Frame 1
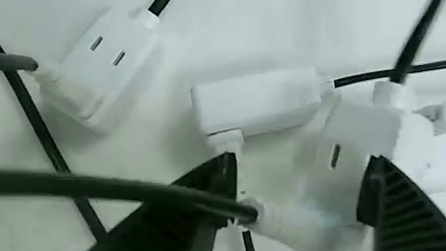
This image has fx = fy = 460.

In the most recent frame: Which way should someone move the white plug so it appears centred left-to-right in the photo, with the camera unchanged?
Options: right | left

right

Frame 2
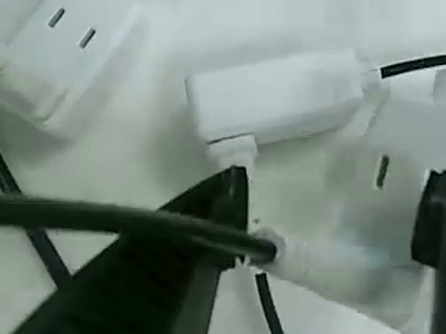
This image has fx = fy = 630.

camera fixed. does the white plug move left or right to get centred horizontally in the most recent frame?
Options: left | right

right

